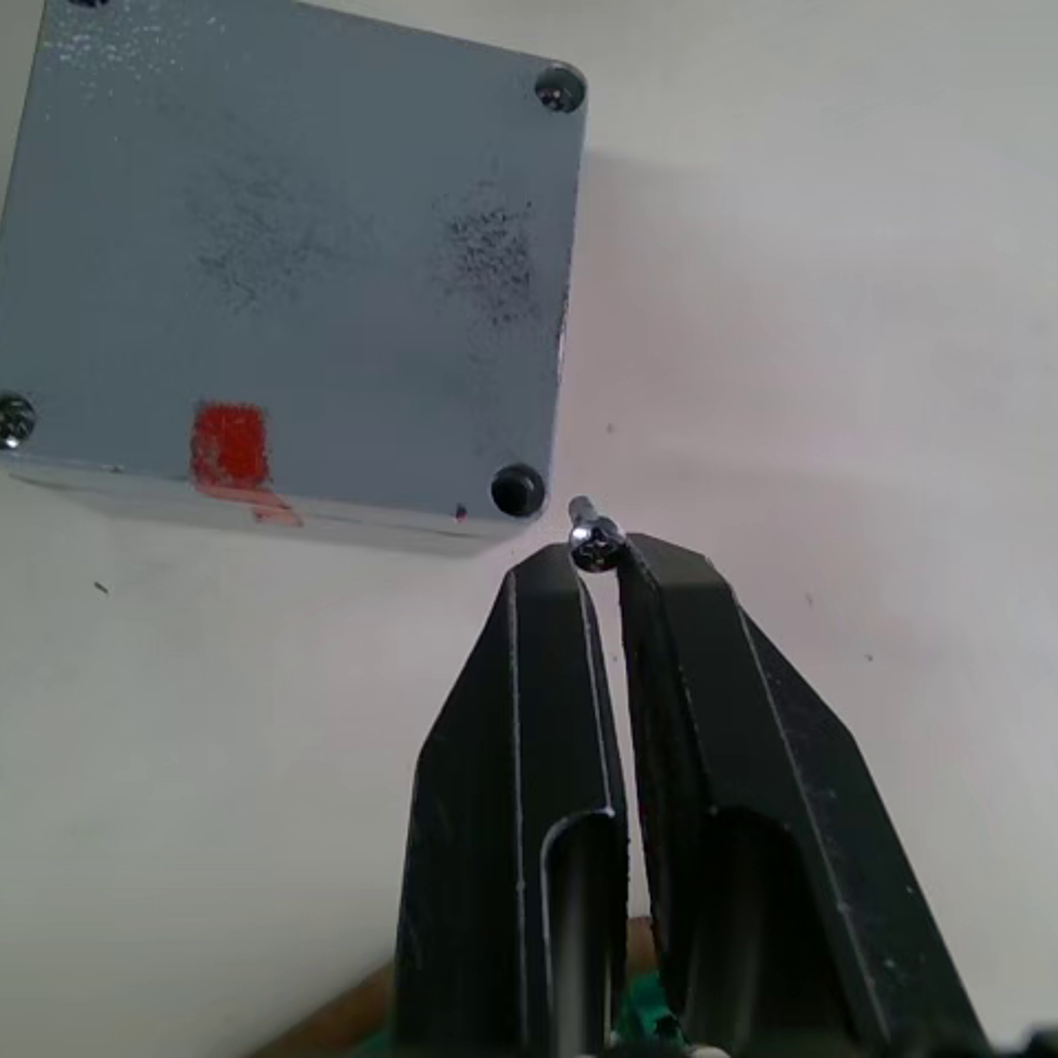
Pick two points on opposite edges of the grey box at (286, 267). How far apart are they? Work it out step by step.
True size: about 7.8 cm
Endpoints: (6, 212), (563, 323)
Apparent size = sqrt((563 - 6)^2 + (323 - 212)^2) = 568 px
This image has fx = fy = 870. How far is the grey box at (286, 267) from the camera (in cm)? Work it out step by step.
Distance = focal length * true size / apparent size = 870 * 7.8 / 568 = 11.9 cm
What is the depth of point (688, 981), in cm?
6.8
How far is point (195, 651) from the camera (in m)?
0.16
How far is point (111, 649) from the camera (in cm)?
15.9
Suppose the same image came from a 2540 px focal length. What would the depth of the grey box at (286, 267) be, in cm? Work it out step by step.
Distance = focal length * true size / apparent size = 2540 * 7.8 / 568 = 34.9 cm
